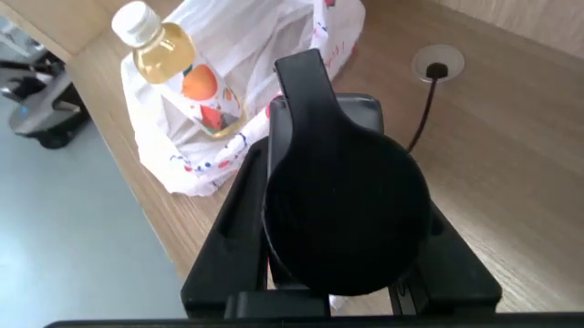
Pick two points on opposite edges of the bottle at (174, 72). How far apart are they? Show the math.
Physical size ≈ 6.0 cm
Edges: (155, 88), (199, 53)
Apparent size = sqrt((199 - 155)^2 + (88 - 53)^2) = 56 px
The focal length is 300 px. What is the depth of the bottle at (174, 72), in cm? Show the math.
Distance from the camera = focal length * physical size / apparent size = 300 * 6.0 / 56 = 32.1 cm
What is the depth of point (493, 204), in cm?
28.4
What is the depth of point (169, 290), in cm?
115.7
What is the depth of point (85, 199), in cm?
148.3
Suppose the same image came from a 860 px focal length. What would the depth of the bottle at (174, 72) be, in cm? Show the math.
Distance from the camera = focal length * physical size / apparent size = 860 * 6.0 / 56 = 92.1 cm
